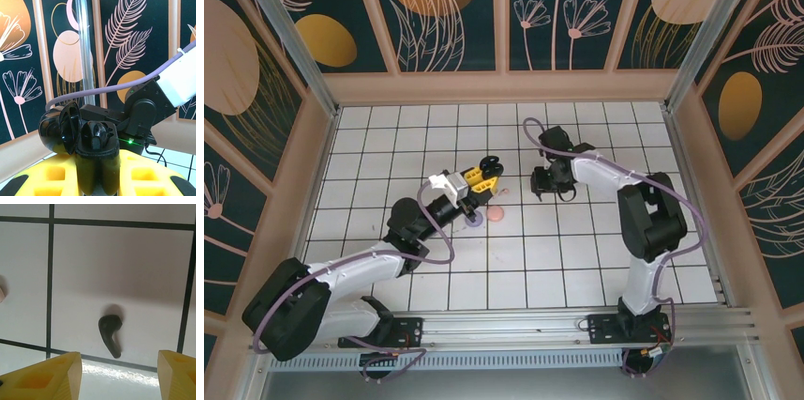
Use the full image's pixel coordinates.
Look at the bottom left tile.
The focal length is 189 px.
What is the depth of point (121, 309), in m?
0.135
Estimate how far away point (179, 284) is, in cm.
12.4
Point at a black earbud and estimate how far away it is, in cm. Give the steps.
Position in the image: (109, 334)
Opposite edges: (110, 314), (110, 352)
Span in the image = 352 − 314 = 38 px
Actual span ≈ 2.7 cm
Distance from the camera = focal length × actual span ÷ span in the image = 189 × 2.7 ÷ 38 = 13.4 cm
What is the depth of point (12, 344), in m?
0.158
